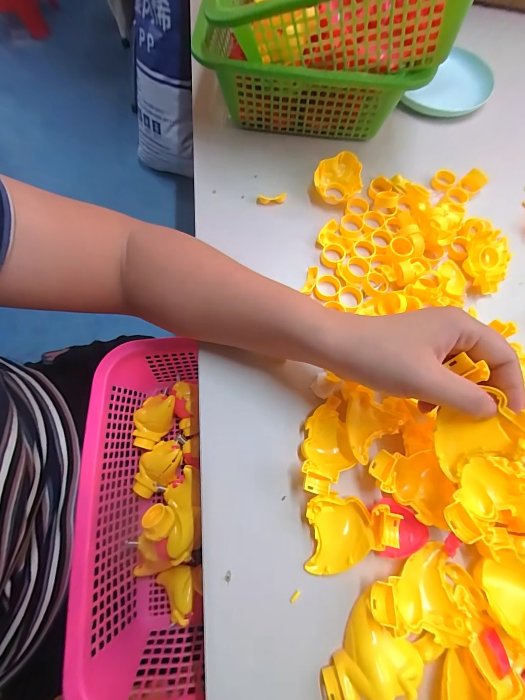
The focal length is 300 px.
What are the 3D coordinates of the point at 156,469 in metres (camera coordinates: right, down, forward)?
(-0.121, 0.136, 0.360)

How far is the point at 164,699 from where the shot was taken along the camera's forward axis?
0.926ft

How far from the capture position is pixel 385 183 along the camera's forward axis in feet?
1.17

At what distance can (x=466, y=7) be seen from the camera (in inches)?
9.59

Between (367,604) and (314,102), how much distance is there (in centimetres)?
47.7

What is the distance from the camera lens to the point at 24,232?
0.22 meters

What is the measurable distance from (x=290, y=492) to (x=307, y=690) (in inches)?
4.83

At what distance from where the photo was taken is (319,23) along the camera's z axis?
0.860 feet

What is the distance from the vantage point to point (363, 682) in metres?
0.20

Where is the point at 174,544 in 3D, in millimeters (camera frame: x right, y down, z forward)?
(-87, 190, 310)

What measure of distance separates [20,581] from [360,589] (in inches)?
11.14

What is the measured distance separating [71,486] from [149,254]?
0.25 metres

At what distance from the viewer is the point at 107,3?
1378 mm

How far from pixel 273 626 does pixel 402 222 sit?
0.39 metres

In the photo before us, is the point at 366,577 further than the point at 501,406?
Yes

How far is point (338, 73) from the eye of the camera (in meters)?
0.30

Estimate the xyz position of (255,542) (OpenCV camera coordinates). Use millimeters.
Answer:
(-5, 151, 246)

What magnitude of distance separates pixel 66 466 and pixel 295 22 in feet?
1.55

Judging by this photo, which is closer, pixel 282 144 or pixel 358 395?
pixel 358 395

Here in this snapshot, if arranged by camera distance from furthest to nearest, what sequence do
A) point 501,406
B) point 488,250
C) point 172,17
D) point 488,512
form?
point 172,17 → point 488,250 → point 488,512 → point 501,406

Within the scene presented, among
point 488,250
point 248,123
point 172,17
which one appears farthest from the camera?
point 172,17

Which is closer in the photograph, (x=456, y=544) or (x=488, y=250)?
(x=456, y=544)

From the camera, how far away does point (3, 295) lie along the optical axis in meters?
0.23
